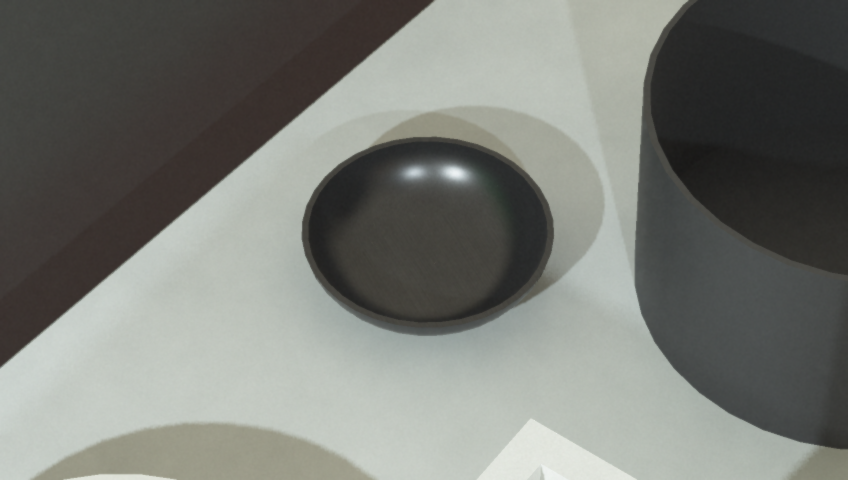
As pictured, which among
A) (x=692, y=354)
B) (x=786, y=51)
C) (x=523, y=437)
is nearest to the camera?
(x=523, y=437)

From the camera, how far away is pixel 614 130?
1.251m

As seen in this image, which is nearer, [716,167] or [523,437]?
[523,437]

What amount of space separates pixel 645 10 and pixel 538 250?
18.5cm

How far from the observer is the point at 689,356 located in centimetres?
113.8

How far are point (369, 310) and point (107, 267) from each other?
19.5cm

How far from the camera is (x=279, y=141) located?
1246mm

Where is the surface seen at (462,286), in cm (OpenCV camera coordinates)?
(1.8, 2.1, 118.2)

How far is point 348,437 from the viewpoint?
3.714 feet

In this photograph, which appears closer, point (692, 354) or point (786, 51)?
point (692, 354)

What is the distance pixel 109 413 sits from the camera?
3.742 feet

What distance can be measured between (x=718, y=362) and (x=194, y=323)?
23.7 cm

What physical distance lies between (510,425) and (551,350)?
46 millimetres

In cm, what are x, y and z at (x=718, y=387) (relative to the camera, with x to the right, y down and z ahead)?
(12.8, 6.4, 113.3)

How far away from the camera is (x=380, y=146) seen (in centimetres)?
120.5

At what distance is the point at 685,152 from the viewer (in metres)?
1.217

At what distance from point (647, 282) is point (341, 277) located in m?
0.139

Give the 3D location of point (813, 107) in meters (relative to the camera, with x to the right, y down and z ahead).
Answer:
(0.186, -0.063, 1.239)

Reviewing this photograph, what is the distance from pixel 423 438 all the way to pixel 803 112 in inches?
10.17

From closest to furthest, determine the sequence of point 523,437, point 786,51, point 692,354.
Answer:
1. point 523,437
2. point 692,354
3. point 786,51

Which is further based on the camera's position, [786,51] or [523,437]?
[786,51]

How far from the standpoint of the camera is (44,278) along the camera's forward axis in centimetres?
126.4

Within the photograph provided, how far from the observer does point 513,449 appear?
2.810 ft
